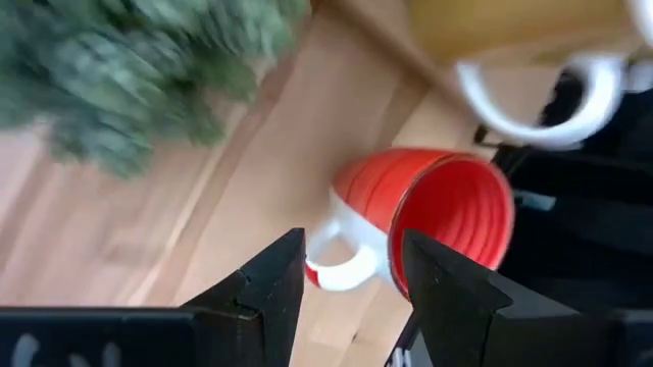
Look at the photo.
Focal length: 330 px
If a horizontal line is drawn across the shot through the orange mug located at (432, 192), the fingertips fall below it.
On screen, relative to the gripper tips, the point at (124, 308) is lower.
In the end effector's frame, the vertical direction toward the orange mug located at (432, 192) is down.
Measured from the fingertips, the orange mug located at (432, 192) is 12.3 centimeters away.
